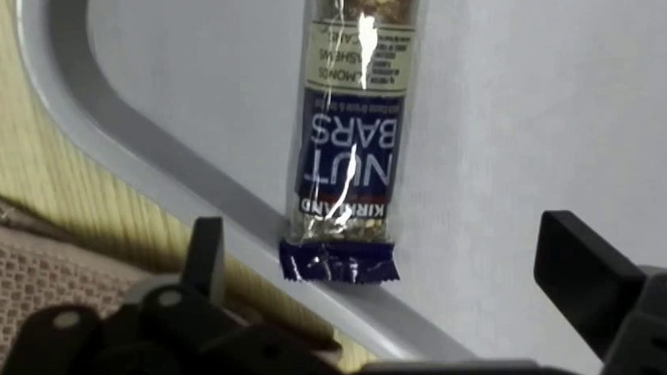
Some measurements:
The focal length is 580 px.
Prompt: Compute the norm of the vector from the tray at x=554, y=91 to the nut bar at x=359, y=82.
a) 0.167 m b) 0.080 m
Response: b)

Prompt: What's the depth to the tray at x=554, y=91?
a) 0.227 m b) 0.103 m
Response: a)

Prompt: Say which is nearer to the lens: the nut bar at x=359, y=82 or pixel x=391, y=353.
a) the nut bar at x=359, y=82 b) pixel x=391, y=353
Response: a)

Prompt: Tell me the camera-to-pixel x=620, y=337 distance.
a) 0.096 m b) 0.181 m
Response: a)

